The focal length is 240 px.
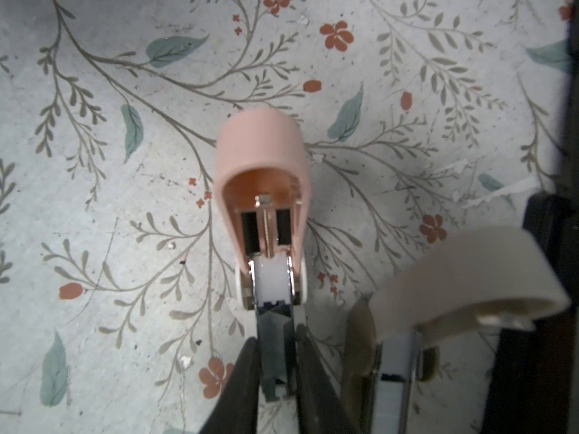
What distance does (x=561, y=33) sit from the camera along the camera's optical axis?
13.6 centimetres

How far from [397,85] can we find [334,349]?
0.128 m

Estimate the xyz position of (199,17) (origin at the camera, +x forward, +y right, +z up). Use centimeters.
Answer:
(12.1, -4.6, 9.6)

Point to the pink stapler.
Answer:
(260, 158)

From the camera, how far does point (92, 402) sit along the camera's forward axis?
0.353ft

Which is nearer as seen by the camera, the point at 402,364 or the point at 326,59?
the point at 402,364

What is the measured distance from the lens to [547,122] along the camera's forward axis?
133 millimetres

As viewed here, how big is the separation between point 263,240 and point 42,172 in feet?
0.378

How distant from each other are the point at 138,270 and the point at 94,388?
2.05 inches

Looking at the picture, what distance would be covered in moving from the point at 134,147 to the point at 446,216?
15.8 cm

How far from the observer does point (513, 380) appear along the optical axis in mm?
118

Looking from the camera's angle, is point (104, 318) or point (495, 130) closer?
point (104, 318)

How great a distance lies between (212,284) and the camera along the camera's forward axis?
11.5 centimetres

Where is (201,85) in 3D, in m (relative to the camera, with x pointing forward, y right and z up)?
(0.119, -0.045, 0.062)

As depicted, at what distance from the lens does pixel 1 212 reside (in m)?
0.109

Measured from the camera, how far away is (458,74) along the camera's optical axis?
13.1 centimetres

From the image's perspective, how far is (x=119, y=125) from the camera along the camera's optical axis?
0.115m
